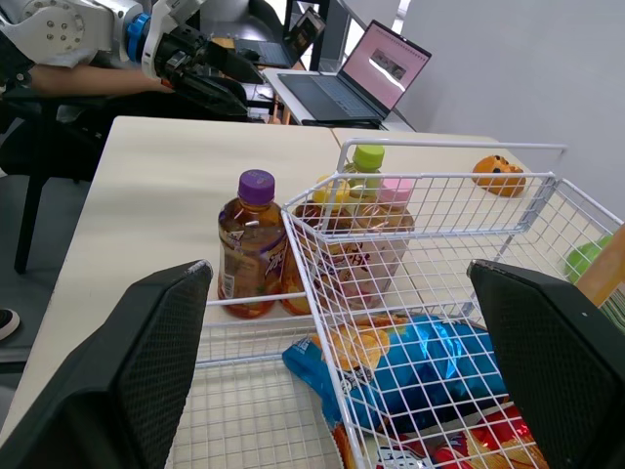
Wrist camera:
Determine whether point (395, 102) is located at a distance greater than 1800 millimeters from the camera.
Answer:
No.
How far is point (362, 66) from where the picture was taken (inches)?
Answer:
44.7 inches, roughly.
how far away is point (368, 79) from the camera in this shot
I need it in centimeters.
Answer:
It's roughly 111.3 centimeters from the lens.
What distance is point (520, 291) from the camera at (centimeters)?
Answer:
I'd say 7.9 centimeters.
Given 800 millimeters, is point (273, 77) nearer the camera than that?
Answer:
No.
